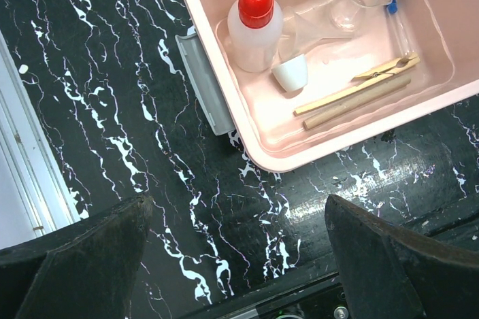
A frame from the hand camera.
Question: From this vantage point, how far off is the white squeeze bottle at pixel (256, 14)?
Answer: Approximately 27.2 centimetres.

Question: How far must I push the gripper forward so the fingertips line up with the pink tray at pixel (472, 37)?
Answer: Approximately 22.5 centimetres.

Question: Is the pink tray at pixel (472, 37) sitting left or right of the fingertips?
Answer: Right.

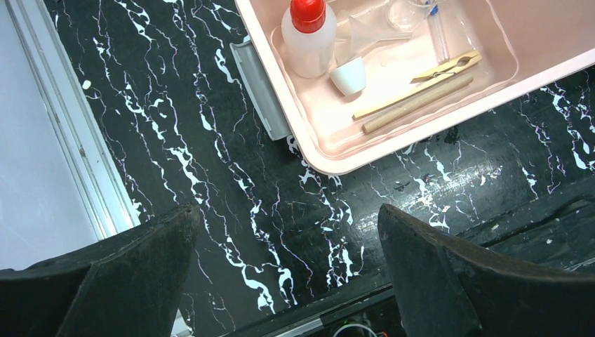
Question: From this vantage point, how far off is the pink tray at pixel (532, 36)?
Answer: Approximately 31.9 centimetres.

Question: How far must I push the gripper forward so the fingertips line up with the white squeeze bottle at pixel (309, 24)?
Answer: Approximately 21.1 centimetres.

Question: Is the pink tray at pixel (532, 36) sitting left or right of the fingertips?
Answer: Right.

